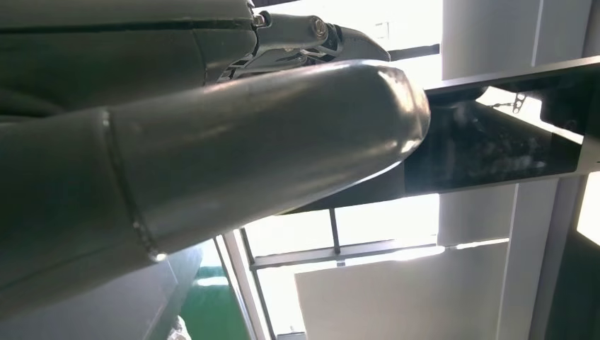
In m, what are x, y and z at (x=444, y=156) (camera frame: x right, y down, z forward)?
(0.184, -0.021, 0.392)

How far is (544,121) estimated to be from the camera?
0.37 meters

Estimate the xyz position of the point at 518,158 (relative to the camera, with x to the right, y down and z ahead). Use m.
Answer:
(0.279, -0.018, 0.389)

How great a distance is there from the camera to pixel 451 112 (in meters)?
0.37

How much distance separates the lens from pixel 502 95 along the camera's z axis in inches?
14.21

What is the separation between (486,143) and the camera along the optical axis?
15.11 inches

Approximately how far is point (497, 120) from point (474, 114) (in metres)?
0.03

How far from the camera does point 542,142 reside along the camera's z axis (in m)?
0.38

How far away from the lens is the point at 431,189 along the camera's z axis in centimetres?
41.0

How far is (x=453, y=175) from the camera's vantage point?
15.77 inches

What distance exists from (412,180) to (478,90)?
13.4cm

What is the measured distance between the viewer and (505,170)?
1.299 feet

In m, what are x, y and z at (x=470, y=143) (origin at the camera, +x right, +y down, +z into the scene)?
(0.213, -0.037, 0.384)

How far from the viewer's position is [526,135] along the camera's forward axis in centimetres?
37.7
